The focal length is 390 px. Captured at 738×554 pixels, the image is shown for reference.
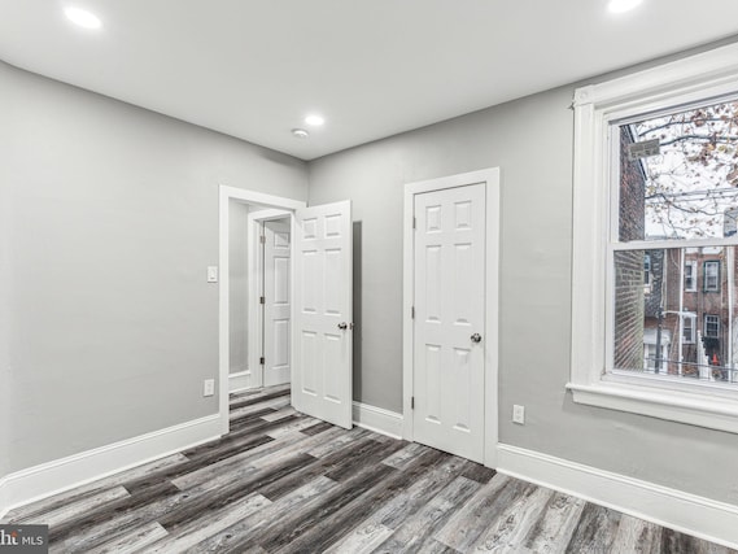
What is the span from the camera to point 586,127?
2283 millimetres

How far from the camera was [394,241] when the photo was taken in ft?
10.6

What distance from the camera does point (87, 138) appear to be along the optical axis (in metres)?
2.48

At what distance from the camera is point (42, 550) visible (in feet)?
6.06

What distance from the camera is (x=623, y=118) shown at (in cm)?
225

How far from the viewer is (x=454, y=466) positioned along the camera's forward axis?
8.78 ft

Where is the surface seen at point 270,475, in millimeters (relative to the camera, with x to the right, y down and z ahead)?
(-650, 1312, 2569)

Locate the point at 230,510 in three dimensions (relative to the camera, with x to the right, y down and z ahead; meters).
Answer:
(-0.78, 1.31, 2.18)

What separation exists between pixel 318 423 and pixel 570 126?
302cm

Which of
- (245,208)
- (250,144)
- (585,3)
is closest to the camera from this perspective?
(585,3)

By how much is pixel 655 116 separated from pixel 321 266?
2600 mm

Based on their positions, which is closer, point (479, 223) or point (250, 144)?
point (479, 223)

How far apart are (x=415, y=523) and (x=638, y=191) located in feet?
7.39

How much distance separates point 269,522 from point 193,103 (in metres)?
2.63

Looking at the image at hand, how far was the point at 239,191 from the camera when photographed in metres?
3.27

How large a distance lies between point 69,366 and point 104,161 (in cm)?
132

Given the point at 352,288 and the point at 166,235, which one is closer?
the point at 166,235

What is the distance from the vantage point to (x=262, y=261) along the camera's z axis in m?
4.66

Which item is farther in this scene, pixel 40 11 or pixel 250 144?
pixel 250 144

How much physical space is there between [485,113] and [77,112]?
265cm

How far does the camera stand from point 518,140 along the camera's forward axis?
255 cm

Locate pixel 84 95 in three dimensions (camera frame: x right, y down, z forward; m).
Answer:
(-1.79, -1.15, 2.46)

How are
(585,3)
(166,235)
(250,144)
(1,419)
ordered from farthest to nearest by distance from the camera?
1. (250,144)
2. (166,235)
3. (1,419)
4. (585,3)
